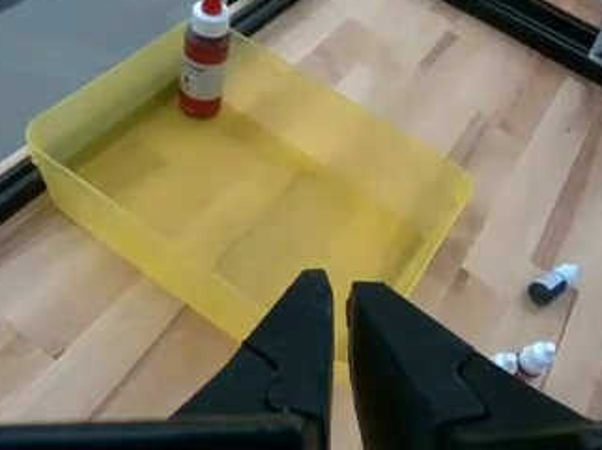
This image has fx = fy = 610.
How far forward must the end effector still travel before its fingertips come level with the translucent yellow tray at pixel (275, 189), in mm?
349 mm.
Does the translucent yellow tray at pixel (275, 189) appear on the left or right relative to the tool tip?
Left.
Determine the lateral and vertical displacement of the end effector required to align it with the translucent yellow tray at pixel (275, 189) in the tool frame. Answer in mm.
Left by 24 mm; down by 102 mm.
